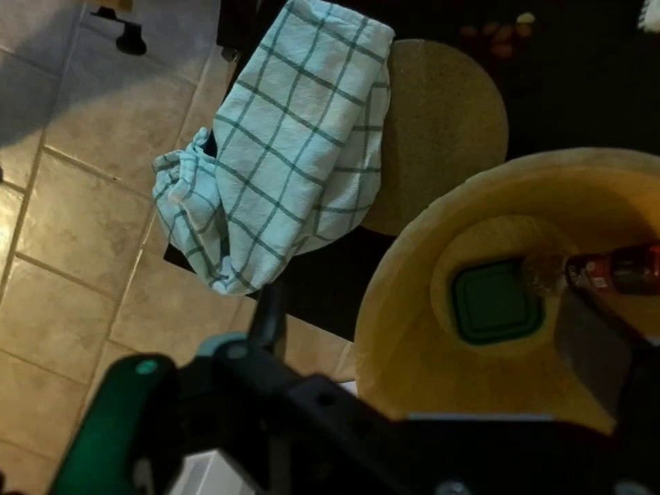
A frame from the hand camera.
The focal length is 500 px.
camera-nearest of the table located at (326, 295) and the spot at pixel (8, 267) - The table located at (326, 295)
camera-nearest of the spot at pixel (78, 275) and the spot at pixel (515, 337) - The spot at pixel (515, 337)
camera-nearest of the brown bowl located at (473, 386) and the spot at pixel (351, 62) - The spot at pixel (351, 62)
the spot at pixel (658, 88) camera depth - 18.0 in
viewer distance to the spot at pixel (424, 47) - 17.8 in
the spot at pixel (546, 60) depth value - 17.9 in
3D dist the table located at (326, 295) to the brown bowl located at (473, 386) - 6.8 in
